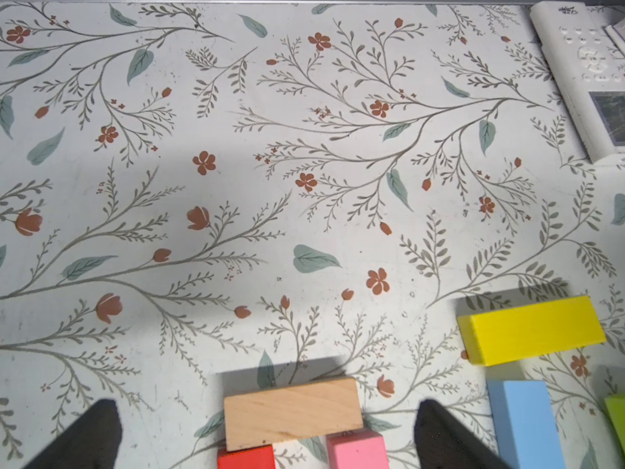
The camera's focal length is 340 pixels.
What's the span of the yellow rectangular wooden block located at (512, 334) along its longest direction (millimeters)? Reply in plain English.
A ruler laid along the yellow rectangular wooden block located at (512, 334) would read about 93 millimeters.
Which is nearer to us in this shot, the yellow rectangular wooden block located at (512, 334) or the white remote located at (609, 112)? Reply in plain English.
Comparing how far the yellow rectangular wooden block located at (512, 334) and the white remote located at (609, 112) are from the camera, the nearer is the yellow rectangular wooden block.
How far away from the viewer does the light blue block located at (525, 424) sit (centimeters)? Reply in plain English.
The depth of the light blue block located at (525, 424) is 19.5 centimeters.
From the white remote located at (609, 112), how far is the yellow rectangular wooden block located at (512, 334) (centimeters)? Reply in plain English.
A straight line from the white remote located at (609, 112) to the yellow rectangular wooden block located at (512, 334) would be 20.8 centimeters long.
